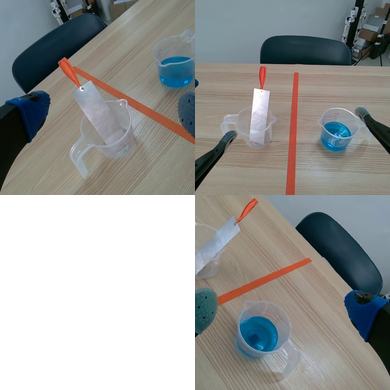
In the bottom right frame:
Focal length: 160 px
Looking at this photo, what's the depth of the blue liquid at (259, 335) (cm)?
33.9cm

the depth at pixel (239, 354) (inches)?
12.4in

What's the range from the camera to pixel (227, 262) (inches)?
16.4in

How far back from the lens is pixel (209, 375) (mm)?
277mm

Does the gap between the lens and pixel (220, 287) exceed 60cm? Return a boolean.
false

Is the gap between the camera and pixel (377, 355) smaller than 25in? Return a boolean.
true

